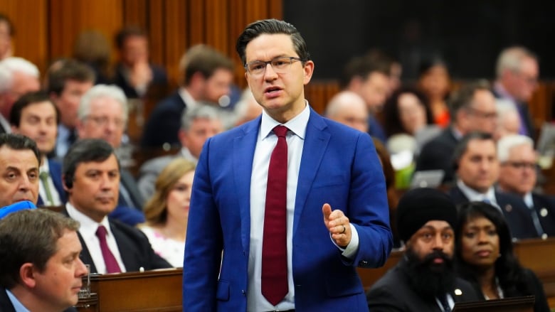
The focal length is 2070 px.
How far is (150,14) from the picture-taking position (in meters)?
20.0

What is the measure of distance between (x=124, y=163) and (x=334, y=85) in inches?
338

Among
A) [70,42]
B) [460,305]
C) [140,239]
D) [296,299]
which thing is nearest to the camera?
[296,299]

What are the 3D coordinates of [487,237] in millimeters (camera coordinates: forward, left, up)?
(9867, -999, -387)

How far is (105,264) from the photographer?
944 cm

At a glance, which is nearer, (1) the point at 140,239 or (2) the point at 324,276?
(2) the point at 324,276

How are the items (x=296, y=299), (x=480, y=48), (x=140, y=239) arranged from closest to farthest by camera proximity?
(x=296, y=299)
(x=140, y=239)
(x=480, y=48)

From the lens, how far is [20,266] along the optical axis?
6059 millimetres

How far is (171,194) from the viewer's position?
426 inches

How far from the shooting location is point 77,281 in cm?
617

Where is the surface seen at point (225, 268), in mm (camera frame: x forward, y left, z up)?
(6523, 163, -354)

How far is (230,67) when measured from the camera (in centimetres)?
1647

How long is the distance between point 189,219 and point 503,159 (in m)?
7.75

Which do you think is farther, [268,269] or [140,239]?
[140,239]

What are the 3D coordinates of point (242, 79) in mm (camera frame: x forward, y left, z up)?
(21047, 358, 782)

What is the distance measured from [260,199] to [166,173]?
4544mm

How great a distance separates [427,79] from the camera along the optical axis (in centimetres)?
2075

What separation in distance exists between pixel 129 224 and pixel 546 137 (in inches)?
338

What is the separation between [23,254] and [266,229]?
31.1 inches

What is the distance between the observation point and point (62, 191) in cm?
1127

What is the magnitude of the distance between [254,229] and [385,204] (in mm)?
441

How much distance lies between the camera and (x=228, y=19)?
68.1ft
